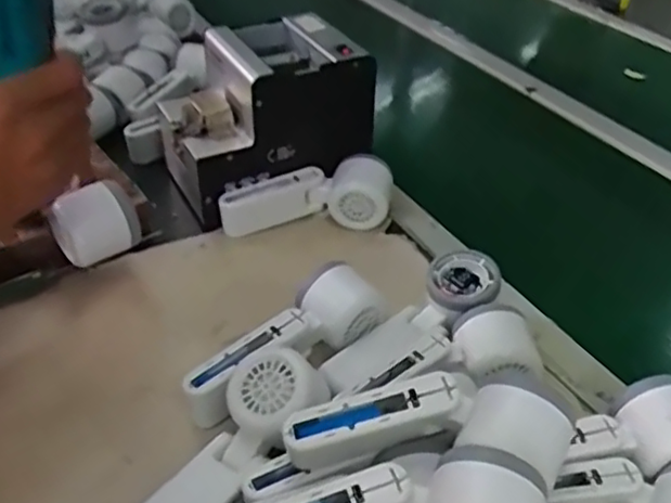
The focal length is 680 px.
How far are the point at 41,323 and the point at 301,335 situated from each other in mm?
194

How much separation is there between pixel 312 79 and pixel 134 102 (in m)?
0.204

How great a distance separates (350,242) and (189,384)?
241 millimetres

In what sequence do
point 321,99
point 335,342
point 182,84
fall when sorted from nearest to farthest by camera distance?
point 335,342 → point 321,99 → point 182,84

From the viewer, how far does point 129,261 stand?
56.4 centimetres

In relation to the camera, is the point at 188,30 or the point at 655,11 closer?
the point at 188,30

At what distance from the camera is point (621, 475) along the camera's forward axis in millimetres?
399

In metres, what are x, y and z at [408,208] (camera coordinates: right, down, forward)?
(0.070, -0.041, 0.650)

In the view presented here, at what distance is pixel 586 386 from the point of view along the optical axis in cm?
50.0

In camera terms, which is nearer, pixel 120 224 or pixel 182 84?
pixel 120 224

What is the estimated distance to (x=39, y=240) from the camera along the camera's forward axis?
526 millimetres

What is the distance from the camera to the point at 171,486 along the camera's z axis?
400 millimetres

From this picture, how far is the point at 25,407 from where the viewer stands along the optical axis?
45.8cm

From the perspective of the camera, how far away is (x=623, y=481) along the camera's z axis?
398 mm

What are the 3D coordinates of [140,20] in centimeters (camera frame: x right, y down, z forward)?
(-21.0, -24.9, 73.8)

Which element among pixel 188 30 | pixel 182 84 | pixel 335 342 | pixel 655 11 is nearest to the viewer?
pixel 335 342

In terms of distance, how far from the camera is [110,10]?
2.180 ft

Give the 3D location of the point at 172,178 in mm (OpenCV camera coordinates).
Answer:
(-162, -73, 682)

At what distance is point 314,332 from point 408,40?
1.048 meters

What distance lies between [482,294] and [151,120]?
362 mm

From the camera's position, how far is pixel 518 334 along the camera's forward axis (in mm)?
476

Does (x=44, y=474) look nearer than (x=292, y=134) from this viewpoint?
Yes

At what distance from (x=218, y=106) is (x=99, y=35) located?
0.567ft
